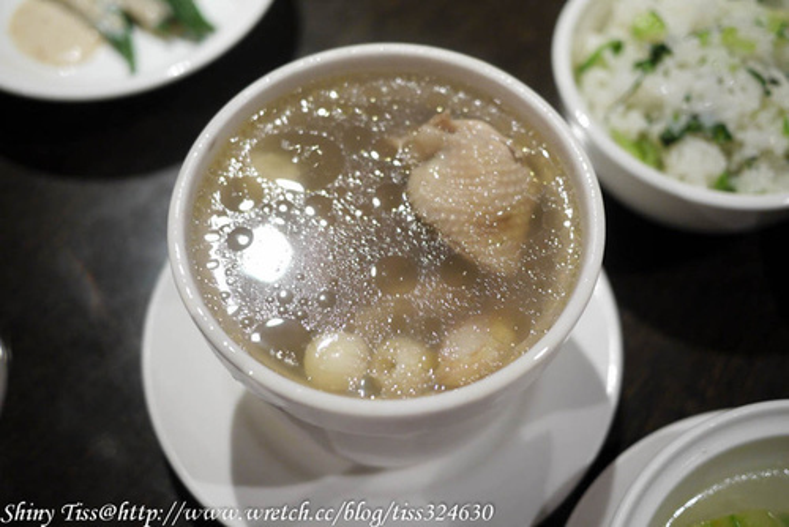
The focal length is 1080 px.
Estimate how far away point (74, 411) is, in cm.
37.5
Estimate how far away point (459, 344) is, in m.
0.295
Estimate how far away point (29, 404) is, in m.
0.375
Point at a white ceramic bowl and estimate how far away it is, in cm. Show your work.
Location: (418, 414)
Opposite edges: (390, 464), (393, 44)
Apparent size = √((393 − 390)² + (464 − 44)²) = 420 px
Real size ≈ 11.5 cm
Depth = focal length × real size / apparent size = 1080 × 11.5 / 420 = 29.6 cm
